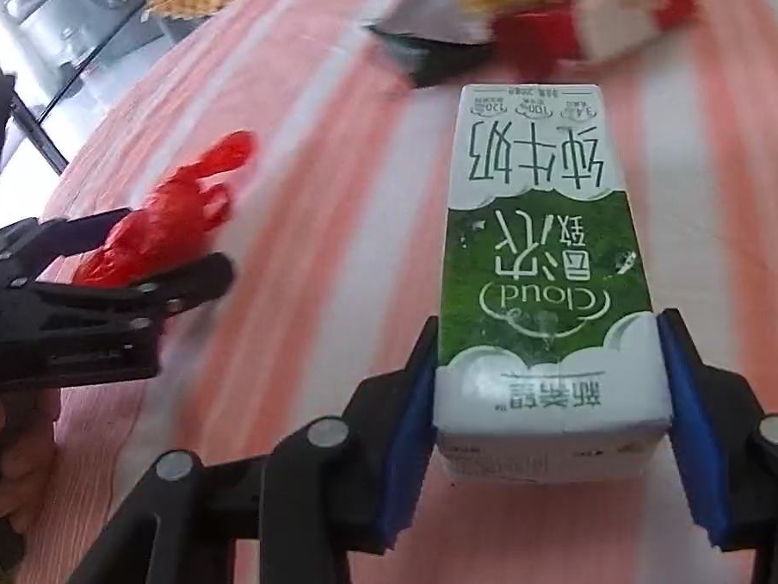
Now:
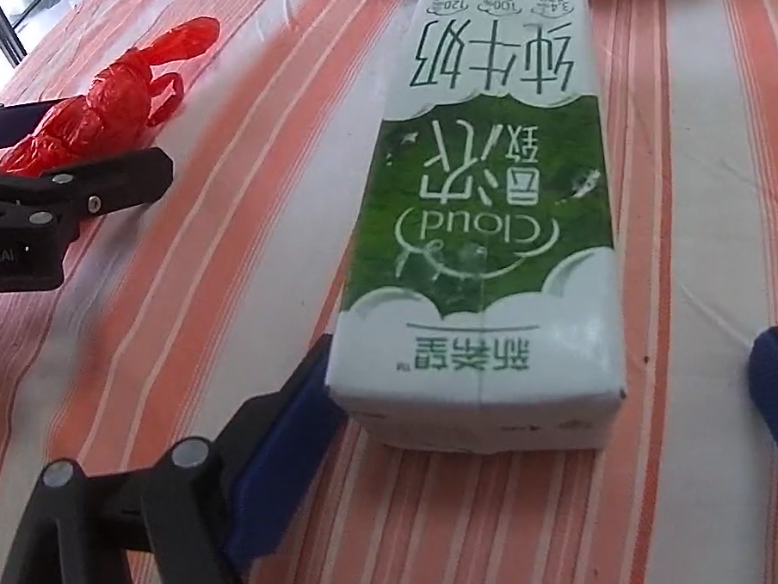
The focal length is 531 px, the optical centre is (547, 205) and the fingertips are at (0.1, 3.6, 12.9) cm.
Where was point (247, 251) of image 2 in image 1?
[311, 332]
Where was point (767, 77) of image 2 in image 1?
[733, 135]
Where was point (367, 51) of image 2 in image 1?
[387, 151]
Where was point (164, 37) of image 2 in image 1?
[209, 152]
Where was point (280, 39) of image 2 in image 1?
[310, 143]
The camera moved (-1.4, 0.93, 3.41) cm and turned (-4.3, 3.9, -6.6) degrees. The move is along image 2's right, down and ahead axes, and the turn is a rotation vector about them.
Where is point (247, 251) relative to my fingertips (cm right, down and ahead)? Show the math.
Same point in image 1: (311, 332)
Lens distortion: too large to triangulate
Depth ≈ 13.5 cm
Right of the camera ≈ -8.6 cm
Down from the camera ≈ 1.3 cm
Offset = (right, down, depth) − fingertips = (-8.6, 1.3, 13.5) − (0.1, 3.6, 12.9) = (-8.7, -2.3, 0.6) cm
Would the fingertips close on that exact spot? no
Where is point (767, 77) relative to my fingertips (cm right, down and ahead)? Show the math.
Same point in image 1: (733, 135)
Lens distortion: too large to triangulate
Depth ≈ 17.3 cm
Right of the camera ≈ 7.8 cm
Down from the camera ≈ -4.5 cm
Offset = (right, down, depth) − fingertips = (7.8, -4.5, 17.3) − (0.1, 3.6, 12.9) = (7.7, -8.1, 4.4) cm
Would the fingertips close on that exact spot? no
